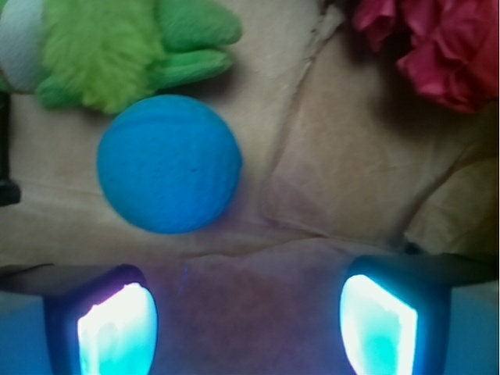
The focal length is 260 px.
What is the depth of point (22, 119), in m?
0.09
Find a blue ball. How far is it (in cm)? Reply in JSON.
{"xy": [169, 164], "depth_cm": 6.5}
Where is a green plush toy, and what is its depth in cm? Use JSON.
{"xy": [117, 48], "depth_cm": 6.2}
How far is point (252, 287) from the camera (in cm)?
9.8
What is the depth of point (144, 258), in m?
0.10
